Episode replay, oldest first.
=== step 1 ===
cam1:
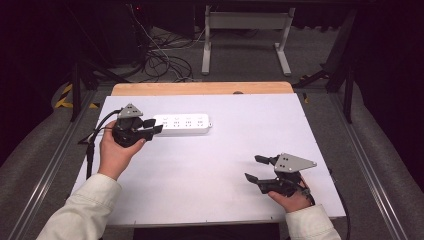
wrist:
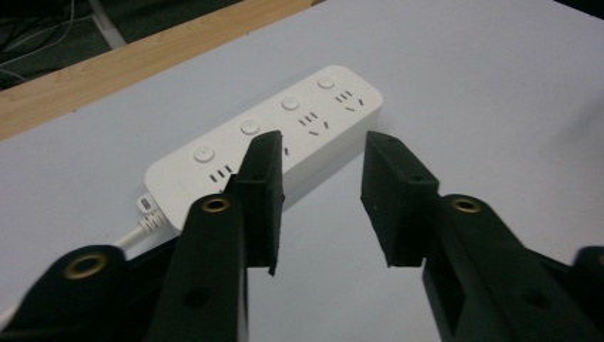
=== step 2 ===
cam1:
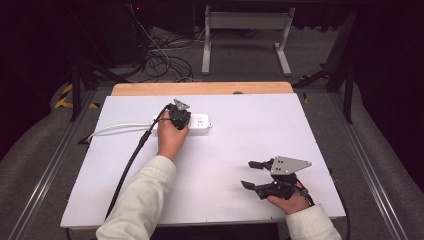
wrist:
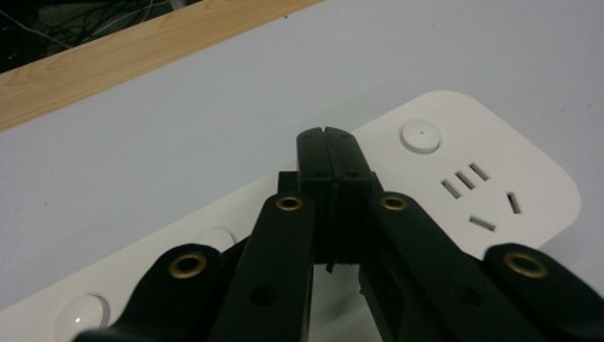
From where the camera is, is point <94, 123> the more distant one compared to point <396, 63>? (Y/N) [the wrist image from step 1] N.
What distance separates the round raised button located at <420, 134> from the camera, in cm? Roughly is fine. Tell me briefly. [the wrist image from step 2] Approximately 12 centimetres.
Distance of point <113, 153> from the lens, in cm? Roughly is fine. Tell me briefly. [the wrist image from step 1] Roughly 27 centimetres.
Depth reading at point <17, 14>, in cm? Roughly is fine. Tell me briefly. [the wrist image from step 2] Estimated at 155 centimetres.
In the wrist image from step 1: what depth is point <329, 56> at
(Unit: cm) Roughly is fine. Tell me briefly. 36 centimetres, roughly.
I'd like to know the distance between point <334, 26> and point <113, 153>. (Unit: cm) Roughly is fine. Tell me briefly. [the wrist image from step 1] Roughly 29 centimetres in a straight line.
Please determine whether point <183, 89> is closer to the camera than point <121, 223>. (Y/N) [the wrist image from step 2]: N.
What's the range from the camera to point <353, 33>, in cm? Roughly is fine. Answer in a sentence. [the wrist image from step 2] That's 21 centimetres.
